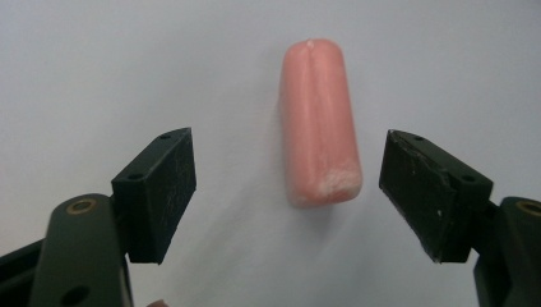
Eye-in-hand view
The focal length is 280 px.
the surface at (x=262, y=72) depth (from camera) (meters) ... 0.188
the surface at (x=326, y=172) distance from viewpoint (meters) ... 0.117
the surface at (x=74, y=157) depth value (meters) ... 0.170
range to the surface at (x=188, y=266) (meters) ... 0.157
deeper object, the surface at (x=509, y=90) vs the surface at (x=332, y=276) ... surface at (x=509, y=90)
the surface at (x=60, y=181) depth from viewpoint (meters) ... 0.167
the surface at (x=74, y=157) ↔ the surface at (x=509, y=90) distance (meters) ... 0.291
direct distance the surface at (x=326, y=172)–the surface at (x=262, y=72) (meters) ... 0.099
